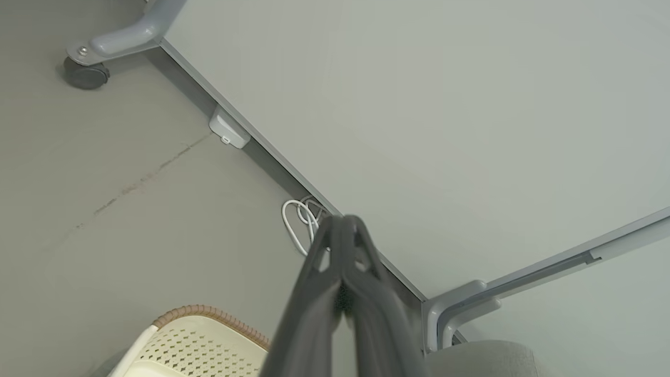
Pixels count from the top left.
> Which one is more in the foreground, point (163, 269) or point (159, 136)?
point (163, 269)
> Checking: how far is point (359, 133) from my camera right now (cm)? Digits only.
75.0
> Can you tell if point (452, 325) is more than 40 centimeters away from the camera? True or false?
True
> Which is farther from the spot the photo was taken from, point (235, 230) or point (110, 176)?
point (235, 230)
